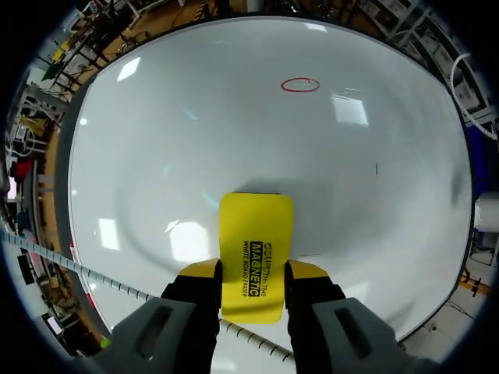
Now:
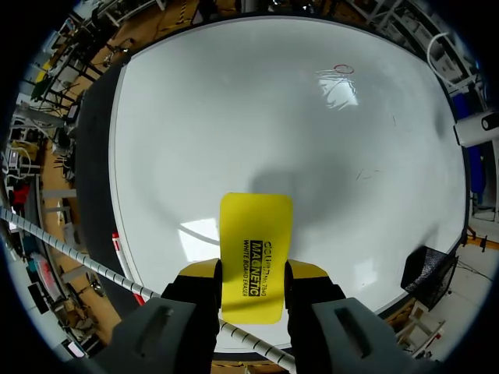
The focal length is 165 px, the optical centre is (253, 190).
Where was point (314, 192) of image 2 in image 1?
hidden
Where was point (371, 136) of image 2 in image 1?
[318, 202]
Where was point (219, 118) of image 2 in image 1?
[124, 164]
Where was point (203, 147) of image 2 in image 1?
[112, 194]
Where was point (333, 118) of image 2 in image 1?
[248, 171]
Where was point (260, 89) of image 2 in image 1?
[164, 128]
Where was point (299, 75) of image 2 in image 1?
[217, 102]
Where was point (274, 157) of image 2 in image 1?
[160, 219]
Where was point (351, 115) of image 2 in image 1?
[285, 166]
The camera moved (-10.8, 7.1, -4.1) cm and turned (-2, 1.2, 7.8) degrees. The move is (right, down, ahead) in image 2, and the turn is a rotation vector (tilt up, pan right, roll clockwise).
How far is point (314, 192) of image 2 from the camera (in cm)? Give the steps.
Same point in image 1: hidden, so can't triangulate
Estimated depth ≈ 17.5 cm
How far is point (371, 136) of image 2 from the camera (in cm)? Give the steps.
Same point in image 1: (318, 202)
Lens distortion: too large to triangulate
Estimated depth ≈ 17.2 cm
